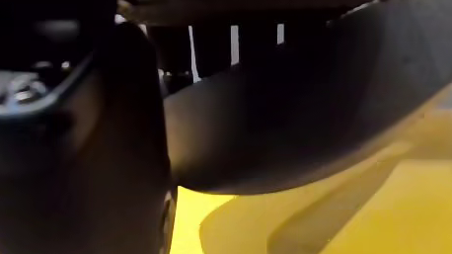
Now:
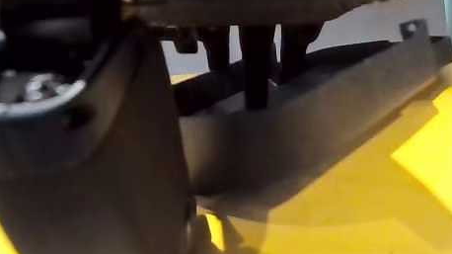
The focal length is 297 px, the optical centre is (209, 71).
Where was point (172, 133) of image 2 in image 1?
on the gripper
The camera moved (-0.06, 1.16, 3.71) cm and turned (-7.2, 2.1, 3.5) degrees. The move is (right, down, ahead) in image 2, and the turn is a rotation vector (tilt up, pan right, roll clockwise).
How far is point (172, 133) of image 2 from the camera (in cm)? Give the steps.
Match in image 1: it moves with the camera, so can't triangulate
Estimated depth ≈ 6.8 cm
